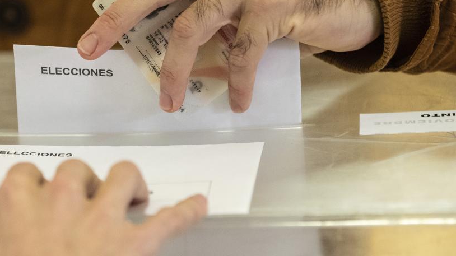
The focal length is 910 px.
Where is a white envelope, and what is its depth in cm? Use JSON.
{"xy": [136, 99], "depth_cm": 53.2}
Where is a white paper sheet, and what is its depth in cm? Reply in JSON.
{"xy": [151, 161], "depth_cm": 49.4}
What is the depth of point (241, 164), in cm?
48.0
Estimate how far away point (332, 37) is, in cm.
54.2
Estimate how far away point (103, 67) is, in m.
0.527
